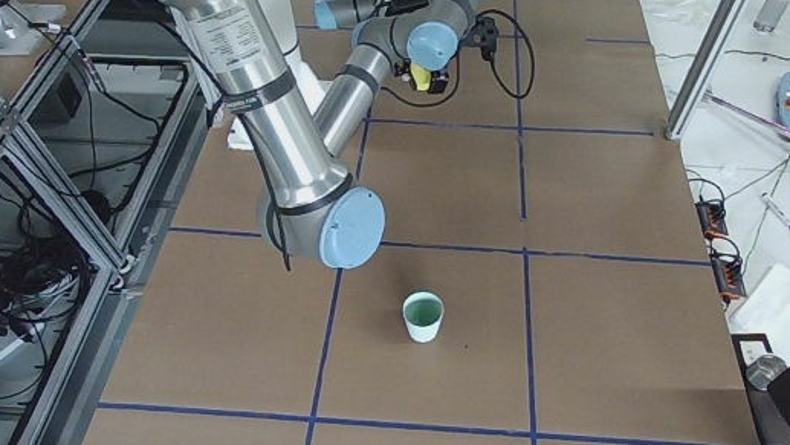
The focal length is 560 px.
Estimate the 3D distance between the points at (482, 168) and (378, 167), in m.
0.255
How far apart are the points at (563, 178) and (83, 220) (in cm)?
158.4
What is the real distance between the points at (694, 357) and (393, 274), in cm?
61.9
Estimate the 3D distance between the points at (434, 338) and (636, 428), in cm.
40.2
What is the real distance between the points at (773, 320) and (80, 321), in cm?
208.0
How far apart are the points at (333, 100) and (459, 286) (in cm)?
45.8
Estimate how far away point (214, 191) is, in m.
1.341
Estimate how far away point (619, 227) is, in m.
1.277
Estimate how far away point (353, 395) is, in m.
1.049
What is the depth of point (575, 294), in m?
1.179
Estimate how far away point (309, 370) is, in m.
1.079
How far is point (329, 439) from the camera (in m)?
1.001
